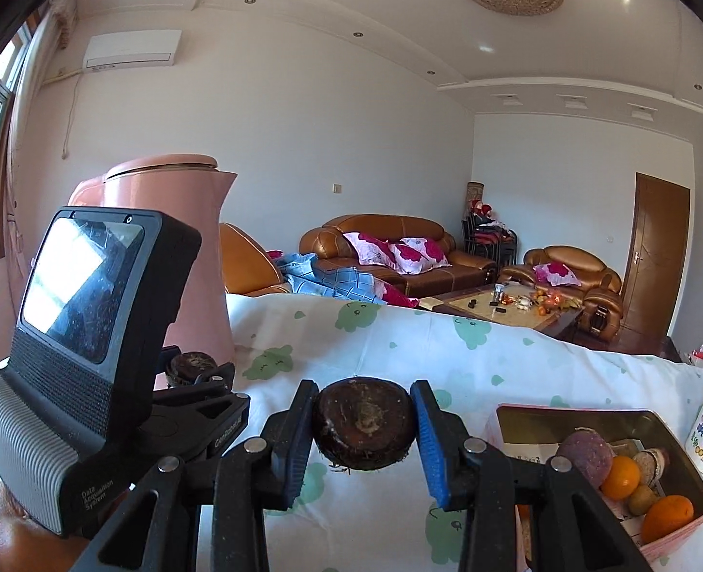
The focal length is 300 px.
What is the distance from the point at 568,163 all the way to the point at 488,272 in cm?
214.1

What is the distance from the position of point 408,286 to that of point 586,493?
2271 millimetres

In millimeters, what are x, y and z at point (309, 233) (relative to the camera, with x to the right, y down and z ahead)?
(-389, -490, 2711)

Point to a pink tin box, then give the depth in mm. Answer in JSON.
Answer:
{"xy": [513, 409], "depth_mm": 196}

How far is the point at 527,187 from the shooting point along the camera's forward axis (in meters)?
3.63

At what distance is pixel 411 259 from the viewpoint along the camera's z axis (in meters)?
2.66

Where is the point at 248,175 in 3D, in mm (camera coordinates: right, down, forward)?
(-873, -947, 2302)

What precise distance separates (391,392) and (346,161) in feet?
10.05

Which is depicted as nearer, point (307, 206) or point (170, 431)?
point (170, 431)

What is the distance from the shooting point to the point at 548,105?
2857 millimetres

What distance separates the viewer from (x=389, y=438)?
9.1 cm

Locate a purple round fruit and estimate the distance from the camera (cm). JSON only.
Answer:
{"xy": [585, 456], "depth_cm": 13.5}

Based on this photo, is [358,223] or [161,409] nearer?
[161,409]

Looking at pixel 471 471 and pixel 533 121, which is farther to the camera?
pixel 533 121

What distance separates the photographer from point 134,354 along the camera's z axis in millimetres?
75

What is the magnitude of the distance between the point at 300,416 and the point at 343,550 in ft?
0.38

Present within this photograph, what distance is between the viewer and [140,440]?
0.08 m

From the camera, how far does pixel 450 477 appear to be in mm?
62

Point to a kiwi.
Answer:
(642, 500)

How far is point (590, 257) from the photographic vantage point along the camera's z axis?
9.237ft
